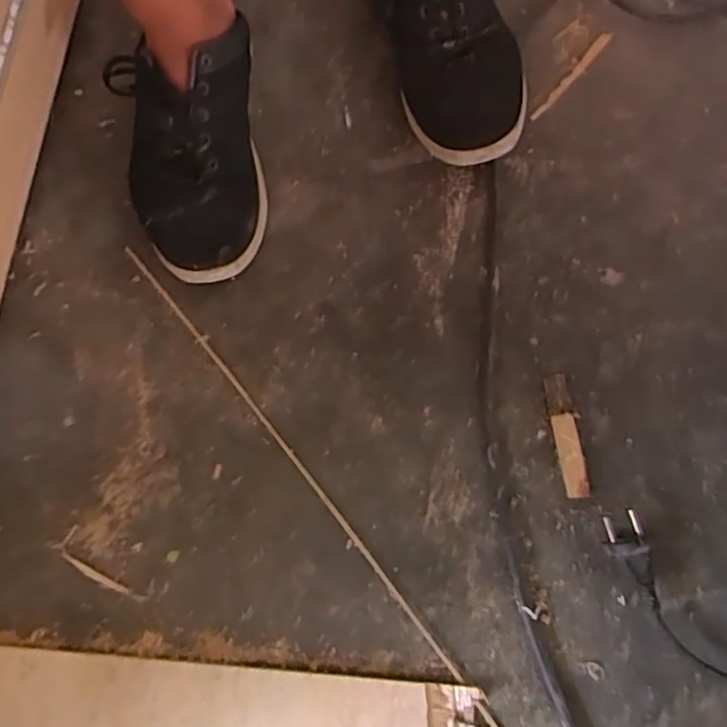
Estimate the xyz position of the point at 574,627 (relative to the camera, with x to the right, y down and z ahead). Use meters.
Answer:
(0.151, 0.189, 0.450)

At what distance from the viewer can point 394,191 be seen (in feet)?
1.79

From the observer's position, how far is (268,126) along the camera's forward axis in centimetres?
56.0

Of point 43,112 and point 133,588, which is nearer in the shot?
point 133,588

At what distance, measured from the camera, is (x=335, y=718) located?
0.43m

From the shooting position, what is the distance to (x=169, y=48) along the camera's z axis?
47.8 cm

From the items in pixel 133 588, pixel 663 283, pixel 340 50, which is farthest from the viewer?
pixel 340 50

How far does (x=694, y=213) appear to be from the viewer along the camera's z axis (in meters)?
0.54

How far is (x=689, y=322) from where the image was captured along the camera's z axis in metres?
0.52

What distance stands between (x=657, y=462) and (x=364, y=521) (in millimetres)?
230

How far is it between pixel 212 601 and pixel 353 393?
18.7 cm

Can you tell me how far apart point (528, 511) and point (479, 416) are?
0.08 metres

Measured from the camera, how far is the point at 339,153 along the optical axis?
558 mm

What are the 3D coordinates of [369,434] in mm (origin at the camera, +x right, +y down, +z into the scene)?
(4, 55, 494)

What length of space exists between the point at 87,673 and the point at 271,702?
13.3 cm

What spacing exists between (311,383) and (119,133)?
0.29 meters

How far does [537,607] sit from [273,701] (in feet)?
0.65

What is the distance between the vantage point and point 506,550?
467 mm

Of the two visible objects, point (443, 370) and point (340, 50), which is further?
point (340, 50)

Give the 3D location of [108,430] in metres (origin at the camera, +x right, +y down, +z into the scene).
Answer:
(-0.202, 0.053, 0.497)

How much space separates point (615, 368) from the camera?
1.664 feet

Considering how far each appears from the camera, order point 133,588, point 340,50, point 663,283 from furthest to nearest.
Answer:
point 340,50
point 663,283
point 133,588

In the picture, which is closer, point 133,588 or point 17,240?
point 133,588
